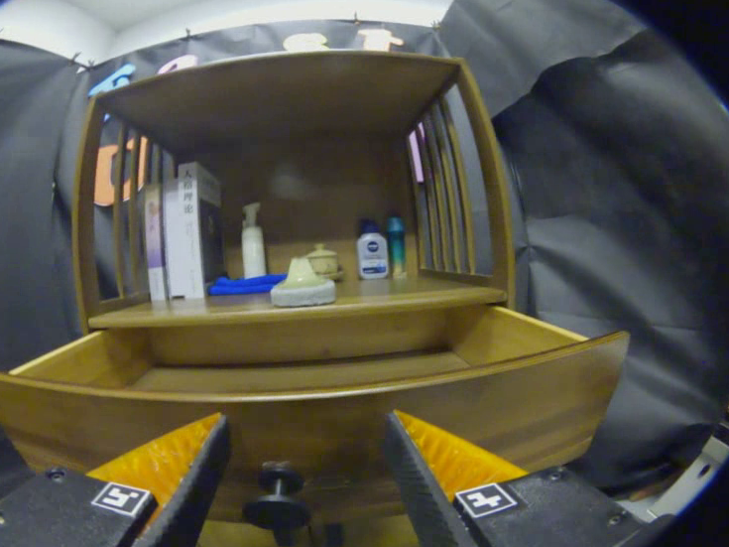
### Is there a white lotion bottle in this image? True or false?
True

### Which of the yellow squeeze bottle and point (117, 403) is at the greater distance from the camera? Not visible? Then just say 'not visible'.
not visible

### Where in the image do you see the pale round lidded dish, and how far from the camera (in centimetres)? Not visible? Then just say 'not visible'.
(323, 264), 59.0 centimetres

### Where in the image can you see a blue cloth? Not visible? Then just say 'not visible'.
(244, 284)

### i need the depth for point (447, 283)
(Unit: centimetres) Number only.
48.1

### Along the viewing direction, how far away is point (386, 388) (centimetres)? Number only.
14.1

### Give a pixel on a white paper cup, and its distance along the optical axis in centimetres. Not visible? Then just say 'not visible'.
not visible

